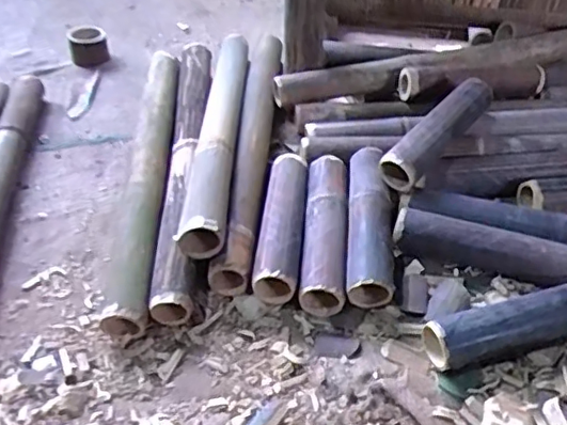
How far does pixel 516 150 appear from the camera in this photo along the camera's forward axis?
97.3 centimetres

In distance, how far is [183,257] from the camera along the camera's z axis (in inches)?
31.88

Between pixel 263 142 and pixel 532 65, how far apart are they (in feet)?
1.692

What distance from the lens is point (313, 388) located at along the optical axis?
2.367 ft

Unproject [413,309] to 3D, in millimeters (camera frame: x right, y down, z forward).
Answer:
(170, 126, 810)

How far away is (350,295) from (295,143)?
0.367m

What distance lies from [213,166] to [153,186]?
90 mm

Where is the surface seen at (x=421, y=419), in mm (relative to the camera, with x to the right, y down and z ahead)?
(154, 230, 691)

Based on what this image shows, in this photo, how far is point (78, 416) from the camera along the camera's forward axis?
702mm

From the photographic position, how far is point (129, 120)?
109.9cm

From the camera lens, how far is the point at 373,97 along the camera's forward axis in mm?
1107

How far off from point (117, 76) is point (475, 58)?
0.669m

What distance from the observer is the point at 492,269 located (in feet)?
2.748

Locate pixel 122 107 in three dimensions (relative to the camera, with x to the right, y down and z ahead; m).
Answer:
(-0.296, -0.193, 1.168)

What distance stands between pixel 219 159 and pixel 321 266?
0.780 feet

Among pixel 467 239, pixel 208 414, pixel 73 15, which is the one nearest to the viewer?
pixel 208 414

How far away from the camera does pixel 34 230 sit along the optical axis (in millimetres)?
917

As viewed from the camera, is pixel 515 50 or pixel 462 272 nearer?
pixel 462 272

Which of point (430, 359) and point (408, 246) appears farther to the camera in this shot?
point (408, 246)

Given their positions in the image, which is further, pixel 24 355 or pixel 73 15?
pixel 73 15

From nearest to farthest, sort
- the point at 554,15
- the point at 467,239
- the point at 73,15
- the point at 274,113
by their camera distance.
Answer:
the point at 467,239 → the point at 274,113 → the point at 554,15 → the point at 73,15

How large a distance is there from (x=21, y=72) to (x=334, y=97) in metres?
0.620

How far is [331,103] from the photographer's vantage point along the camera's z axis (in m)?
1.062
